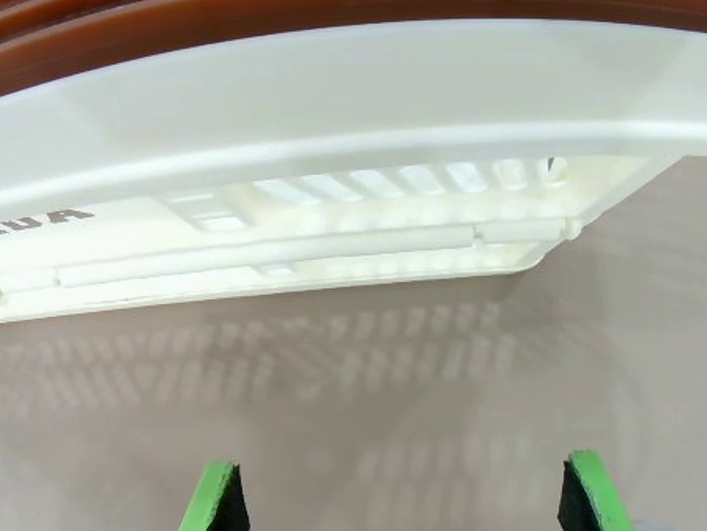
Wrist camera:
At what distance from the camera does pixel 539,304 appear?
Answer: 9.7 inches
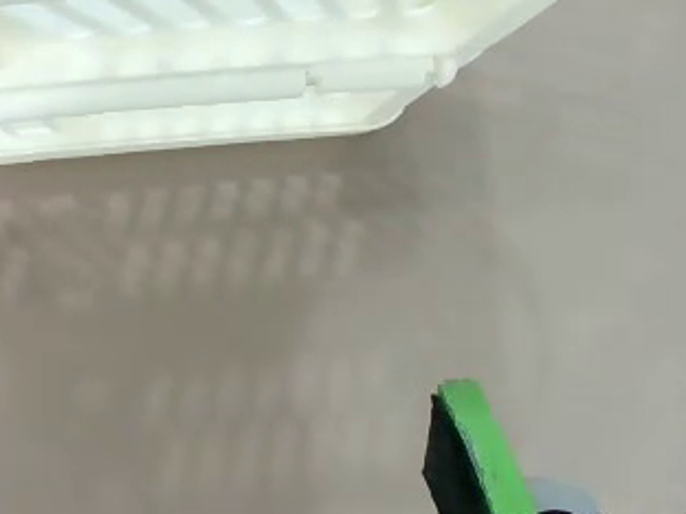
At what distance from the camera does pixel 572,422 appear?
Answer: 10.7 inches
